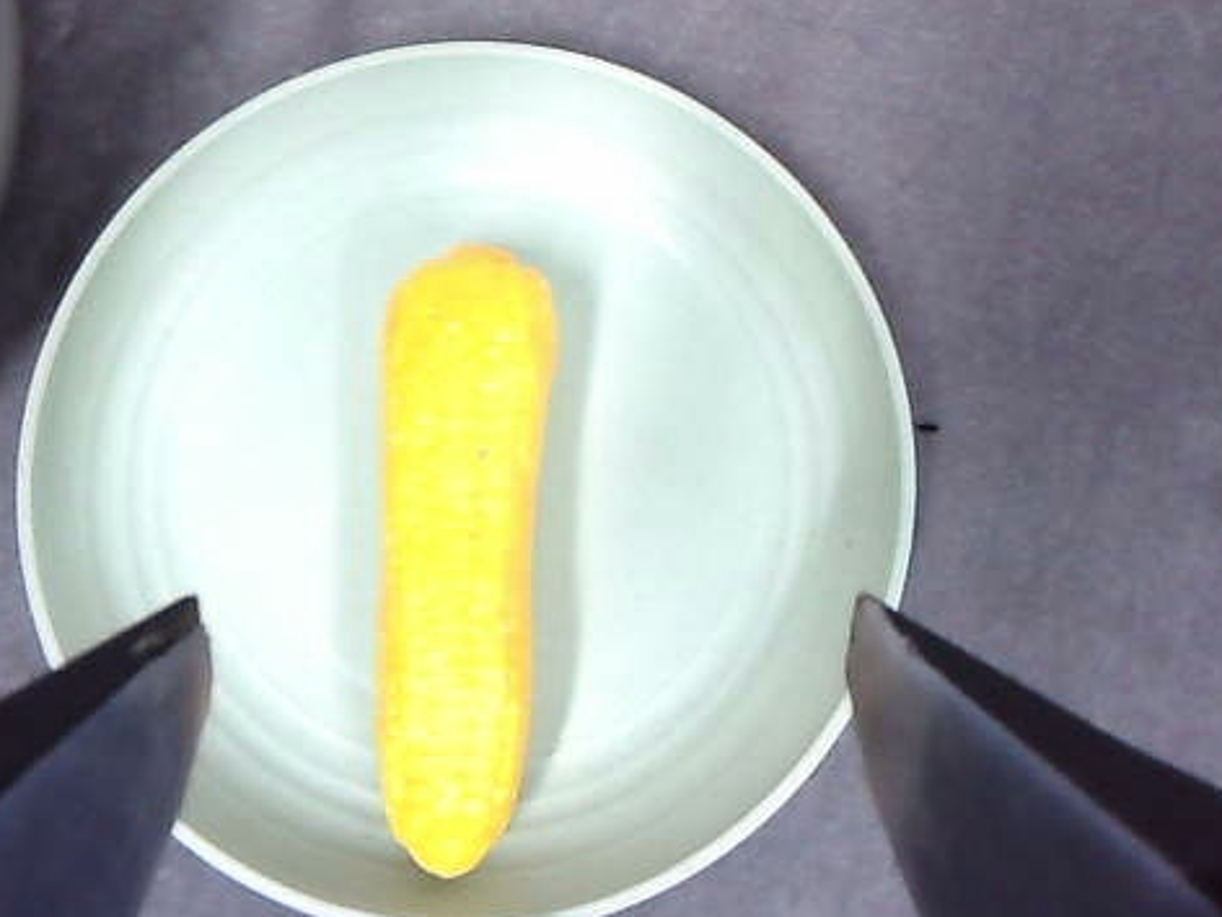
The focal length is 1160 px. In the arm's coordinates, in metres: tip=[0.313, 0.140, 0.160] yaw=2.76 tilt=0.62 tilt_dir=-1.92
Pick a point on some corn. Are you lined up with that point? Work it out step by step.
Corn: pixel (472, 314)
Going straight down, the gripper lands at: (537, 660)
Offset right in the picture ≈ -0.014 m
Offset up in the picture ≈ 0.073 m
Picture right, in the arm's axes = (cos(yaw), sin(yaw)) = (cos(2.76), sin(2.76)) = (-0.928, 0.372)
Picture up, in the arm's axes = (-sin(yaw), cos(yaw)) = (-0.372, -0.928)
Move = offset right · picture right + offset up · picture up = -0.014 · (-0.928, 0.372) + 0.073 · (-0.372, -0.928) = (-0.014, -0.073) m
Target = tip + move = (0.313, 0.140) + (-0.014, -0.073) = (0.299, 0.067) m
Distance to move = √((-0.014)² + (-0.073)²) = 0.074 m
Lined up (within 0.02 m)? 0.074 ≥ 0.02, so no
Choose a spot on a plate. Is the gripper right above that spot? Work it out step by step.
Plate: pixel (726, 496)
Going straight down, the gripper lands at: (537, 660)
Offset right in the picture ≈ 0.045 m
Offset up in the picture ≈ 0.040 m
Picture right, in the arm's axes = (cos(yaw), sin(yaw)) = (cos(2.76), sin(2.76)) = (-0.928, 0.372)
Picture up, in the arm's axes = (-sin(yaw), cos(yaw)) = (-0.372, -0.928)
Move = offset right · picture right + offset up · picture up = 0.045 · (-0.928, 0.372) + 0.040 · (-0.372, -0.928) = (-0.057, -0.020) m
Target = tip + move = (0.313, 0.140) + (-0.057, -0.020) = (0.256, 0.120) m
Distance to move = √((-0.057)² + (-0.020)²) = 0.060 m
Lined up (within 0.02 m)? 0.060 ≥ 0.02, so no
